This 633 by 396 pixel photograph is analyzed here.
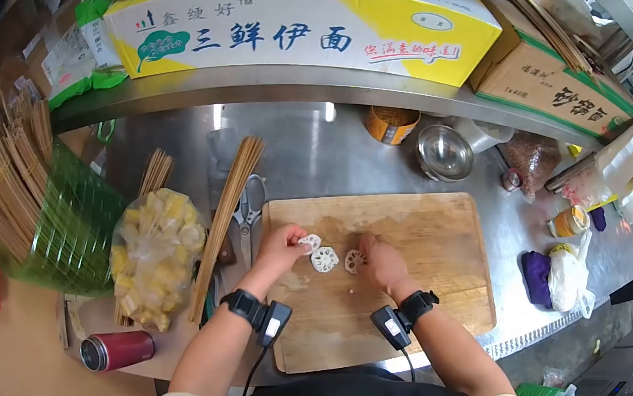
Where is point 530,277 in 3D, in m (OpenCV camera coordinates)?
(0.549, 0.203, 0.538)

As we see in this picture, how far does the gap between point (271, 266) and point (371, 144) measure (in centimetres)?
40.5

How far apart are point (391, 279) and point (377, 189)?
261 millimetres

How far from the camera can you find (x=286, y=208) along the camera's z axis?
1.775 ft

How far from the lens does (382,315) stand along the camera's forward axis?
0.365 meters

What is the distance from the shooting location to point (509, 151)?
657 mm

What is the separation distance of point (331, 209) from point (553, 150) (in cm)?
68.8

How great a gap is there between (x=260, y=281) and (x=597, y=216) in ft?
4.070

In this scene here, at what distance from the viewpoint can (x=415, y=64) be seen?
33.7 cm

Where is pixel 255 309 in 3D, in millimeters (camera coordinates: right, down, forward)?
(-88, 150, 354)

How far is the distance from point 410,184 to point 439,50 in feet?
1.281

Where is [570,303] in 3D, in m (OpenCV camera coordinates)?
(0.706, 0.295, 0.488)

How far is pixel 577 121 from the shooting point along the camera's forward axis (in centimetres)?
36.2

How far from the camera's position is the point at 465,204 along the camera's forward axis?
22.85 inches

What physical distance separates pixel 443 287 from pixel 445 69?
425mm

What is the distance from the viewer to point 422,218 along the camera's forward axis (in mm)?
545

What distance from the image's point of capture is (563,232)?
1.827 feet

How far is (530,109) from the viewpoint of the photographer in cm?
37.1
